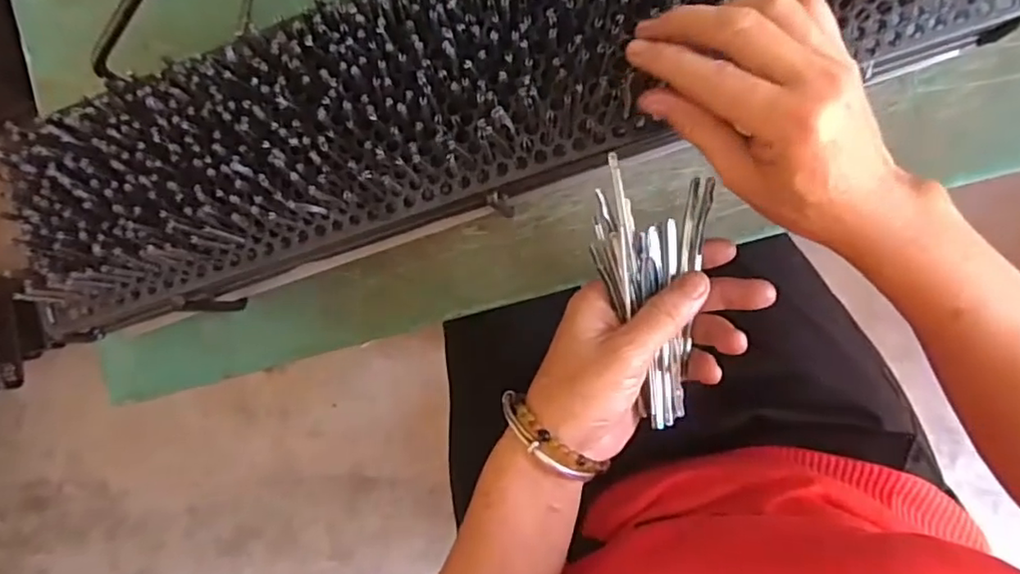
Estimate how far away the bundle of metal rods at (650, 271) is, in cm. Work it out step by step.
Edges: (693, 177), (659, 430)
Physical size ~ 13.3 cm
Size in the image = sqrt((693 - 659)**2 + (430 - 177)**2) = 255 px
Focal length ~ 620 px
Depth = focal length * physical size / size in the image = 620 * 13.3 / 255 = 32.3 cm
